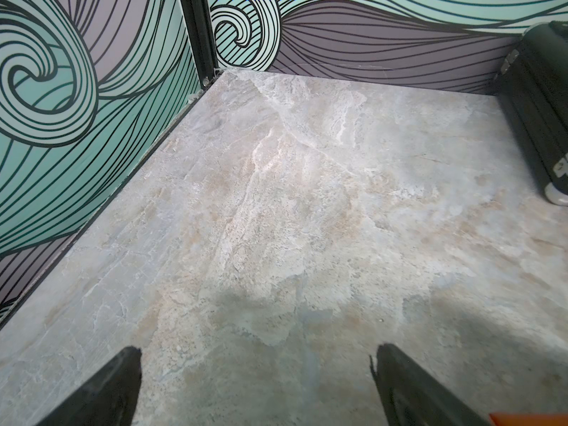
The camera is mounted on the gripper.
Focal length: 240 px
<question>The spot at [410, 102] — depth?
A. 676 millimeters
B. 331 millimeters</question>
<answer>B.</answer>
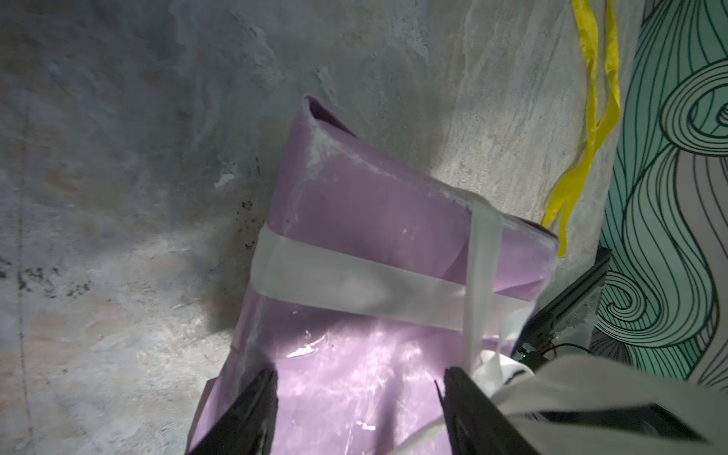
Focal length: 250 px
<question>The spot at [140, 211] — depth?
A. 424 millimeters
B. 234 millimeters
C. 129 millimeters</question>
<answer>C.</answer>
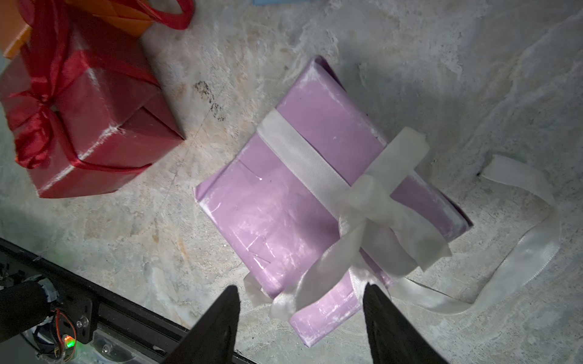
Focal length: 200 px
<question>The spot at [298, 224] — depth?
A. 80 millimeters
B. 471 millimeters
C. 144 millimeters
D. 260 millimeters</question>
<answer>C.</answer>
